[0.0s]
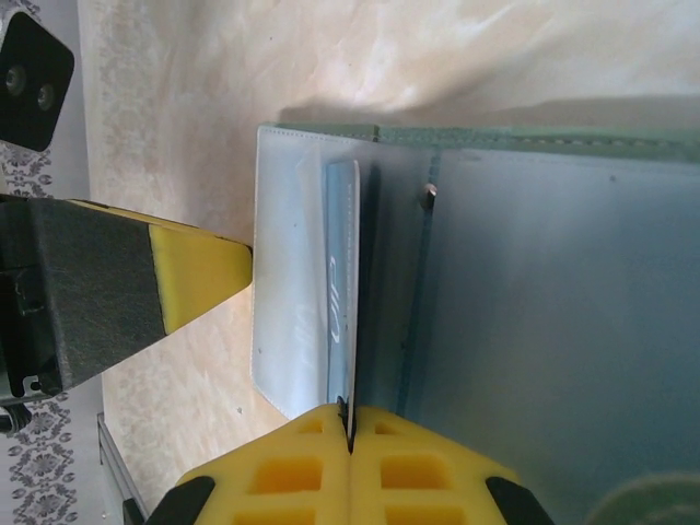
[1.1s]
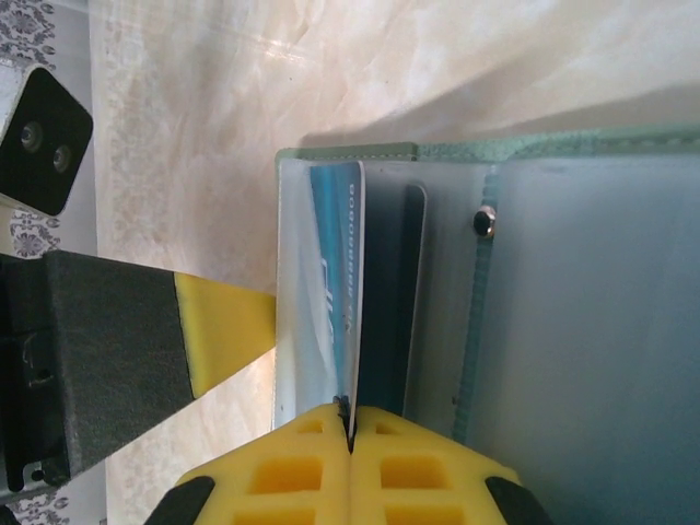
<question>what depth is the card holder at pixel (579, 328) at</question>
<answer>About 74 mm from the camera.</answer>
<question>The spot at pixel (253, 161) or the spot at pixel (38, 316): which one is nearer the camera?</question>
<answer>I'd say the spot at pixel (38, 316).</answer>
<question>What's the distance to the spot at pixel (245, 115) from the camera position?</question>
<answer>Roughly 182 mm from the viewpoint.</answer>
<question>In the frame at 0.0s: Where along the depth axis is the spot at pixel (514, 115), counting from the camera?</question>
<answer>Approximately 87 mm.</answer>
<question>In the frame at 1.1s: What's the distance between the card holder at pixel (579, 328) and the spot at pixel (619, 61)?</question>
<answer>Roughly 45 mm in a straight line.</answer>
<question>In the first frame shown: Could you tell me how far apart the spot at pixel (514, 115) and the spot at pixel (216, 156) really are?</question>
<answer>Just about 159 mm.</answer>
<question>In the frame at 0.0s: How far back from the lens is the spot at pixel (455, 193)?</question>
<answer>It's roughly 96 mm from the lens.</answer>
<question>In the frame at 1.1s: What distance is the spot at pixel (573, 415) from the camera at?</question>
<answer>Around 75 mm.</answer>
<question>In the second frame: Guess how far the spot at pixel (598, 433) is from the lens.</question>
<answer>Maybe 72 mm.</answer>
